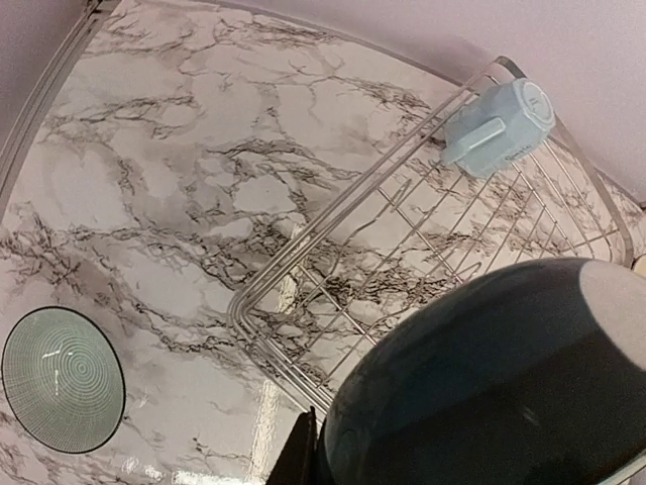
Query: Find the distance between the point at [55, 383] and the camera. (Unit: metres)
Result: The point at [55, 383] sits about 0.214 metres away.
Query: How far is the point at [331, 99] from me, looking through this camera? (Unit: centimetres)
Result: 35.9 centimetres or so.
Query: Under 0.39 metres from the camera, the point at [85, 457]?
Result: Yes
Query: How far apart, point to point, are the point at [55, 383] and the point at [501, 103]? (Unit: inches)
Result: It's about 18.9 inches.
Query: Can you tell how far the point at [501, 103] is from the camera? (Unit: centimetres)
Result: About 27.6 centimetres from the camera.
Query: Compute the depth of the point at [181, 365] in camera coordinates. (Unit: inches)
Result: 10.4 inches from the camera.
